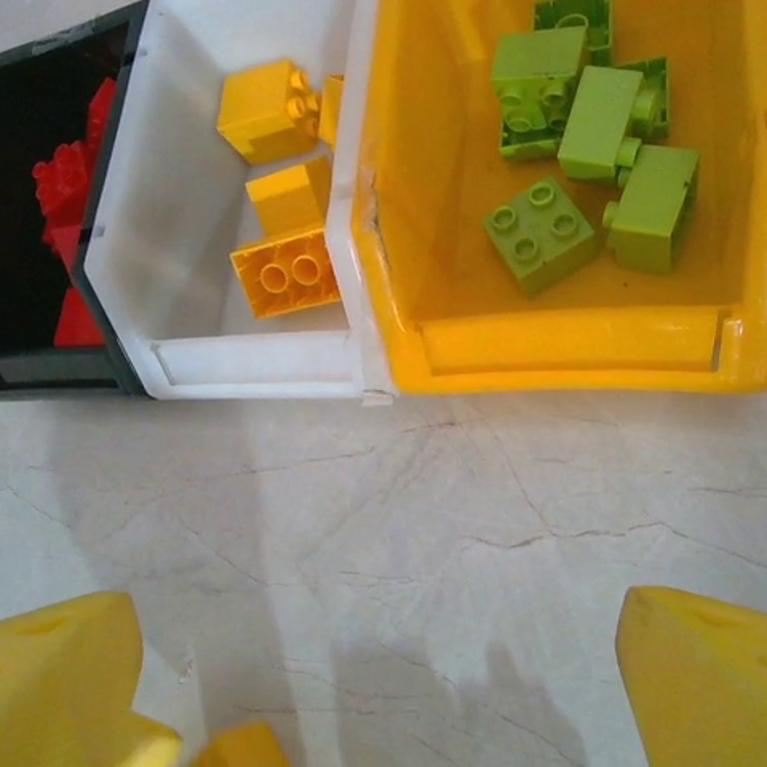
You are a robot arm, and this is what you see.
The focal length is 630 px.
Input: Which direction, left or right, do you sweep the lime-green studded plastic brick at (542, 238) to get it closer to the gripper, as the camera sees it?
Output: left
Input: To measure how far the lime green brick at (539, 64) is from the gripper, holding the tape's zero end at the gripper, which way would the tape run as seen from the camera, left or right?
Output: right
Input: Treated as a south-up map, would the lime-green studded plastic brick at (542, 238) lie to the south of the lime green brick at (539, 64)?
Output: no
